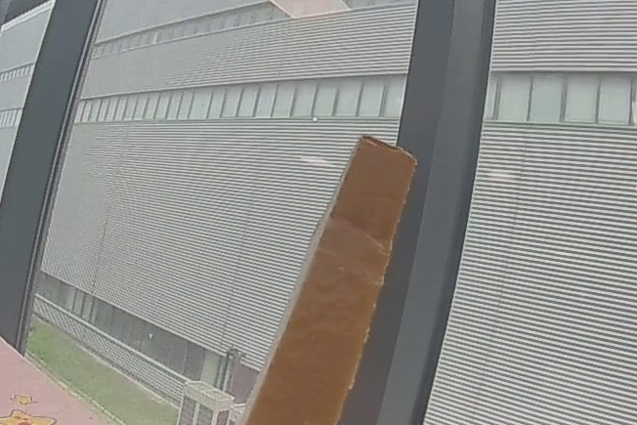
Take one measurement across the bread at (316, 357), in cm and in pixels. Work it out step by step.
Actual span ≈ 1.2 cm
Opposite edges: (275, 343), (356, 372)
Apparent span = √((356 - 275)² + (372 - 343)²) = 86 px
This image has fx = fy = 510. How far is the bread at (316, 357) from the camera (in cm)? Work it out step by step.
Distance = focal length × actual span / apparent span = 510 × 1.2 / 86 = 7.1 cm
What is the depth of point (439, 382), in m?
0.735
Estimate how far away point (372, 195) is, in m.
0.087
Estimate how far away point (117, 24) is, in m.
1.668
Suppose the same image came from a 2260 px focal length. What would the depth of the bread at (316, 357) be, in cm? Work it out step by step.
Distance = focal length × actual span / apparent span = 2260 × 1.2 / 86 = 31.5 cm
